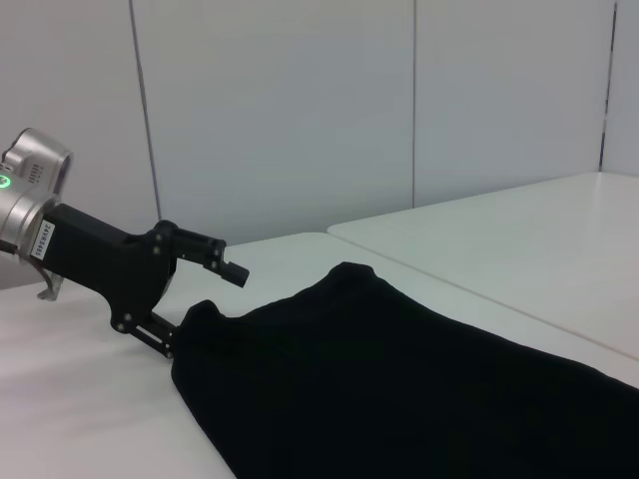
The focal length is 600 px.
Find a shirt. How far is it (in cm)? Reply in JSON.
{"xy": [419, 378], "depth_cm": 42.6}
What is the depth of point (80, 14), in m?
0.688
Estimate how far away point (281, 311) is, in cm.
54.1
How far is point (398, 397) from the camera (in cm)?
40.4
